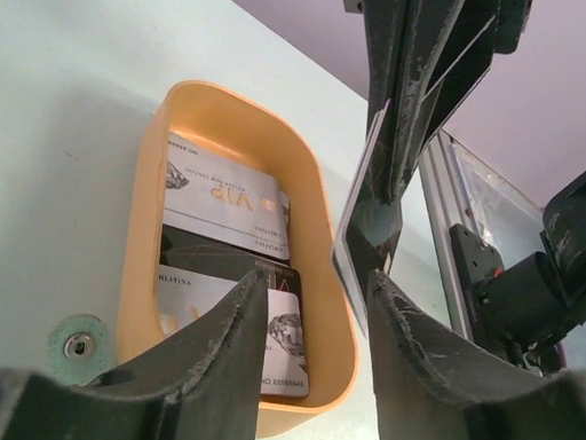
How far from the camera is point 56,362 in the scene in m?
0.172

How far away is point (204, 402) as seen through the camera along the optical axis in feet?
0.210

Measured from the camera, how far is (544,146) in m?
0.664

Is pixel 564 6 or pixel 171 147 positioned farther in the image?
pixel 564 6

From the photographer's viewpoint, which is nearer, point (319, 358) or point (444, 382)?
point (444, 382)

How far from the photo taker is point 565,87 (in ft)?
1.972

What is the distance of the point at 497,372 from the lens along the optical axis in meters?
0.069

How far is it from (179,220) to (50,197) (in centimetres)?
5.8

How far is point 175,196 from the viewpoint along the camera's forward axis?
0.844 feet

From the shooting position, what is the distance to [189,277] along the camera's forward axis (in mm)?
232

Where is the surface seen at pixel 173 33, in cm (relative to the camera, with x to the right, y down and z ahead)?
(-9.1, -14.2, 38.0)

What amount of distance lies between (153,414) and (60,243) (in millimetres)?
195

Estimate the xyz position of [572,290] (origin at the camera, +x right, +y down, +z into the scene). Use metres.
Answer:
(0.205, 0.052, 0.346)

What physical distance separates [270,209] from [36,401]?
10.41 inches

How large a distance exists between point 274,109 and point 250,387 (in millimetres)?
328

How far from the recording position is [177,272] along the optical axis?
0.753 feet

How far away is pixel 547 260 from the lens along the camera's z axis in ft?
1.247

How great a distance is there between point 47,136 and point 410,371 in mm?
234

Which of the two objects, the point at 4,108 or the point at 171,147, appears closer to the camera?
the point at 4,108

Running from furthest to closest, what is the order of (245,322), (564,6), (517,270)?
(564,6), (517,270), (245,322)

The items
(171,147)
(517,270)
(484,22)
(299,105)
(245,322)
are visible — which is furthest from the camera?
(299,105)

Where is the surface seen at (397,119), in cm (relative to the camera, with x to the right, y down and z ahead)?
(3.6, -3.4, 16.7)

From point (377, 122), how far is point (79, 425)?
0.479 feet
